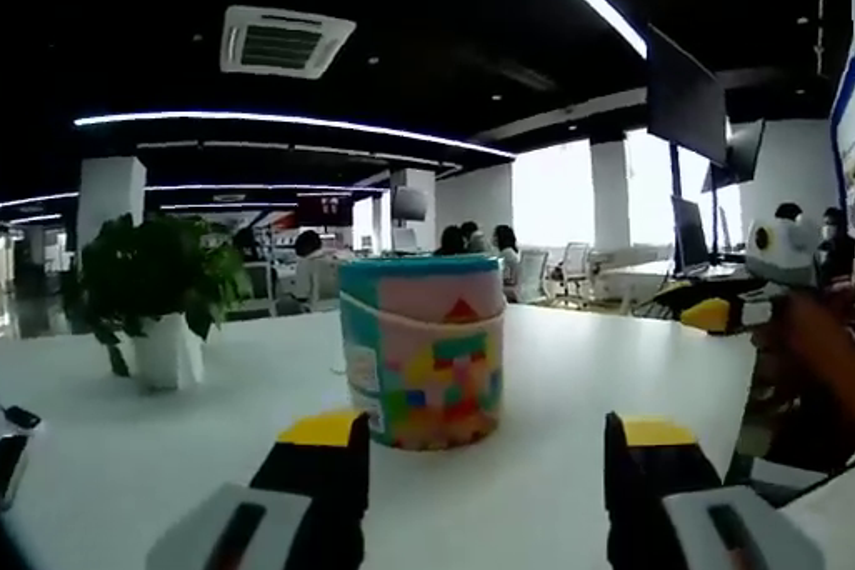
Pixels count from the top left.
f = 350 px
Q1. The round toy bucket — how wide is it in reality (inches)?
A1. Roughly 6.6 inches.

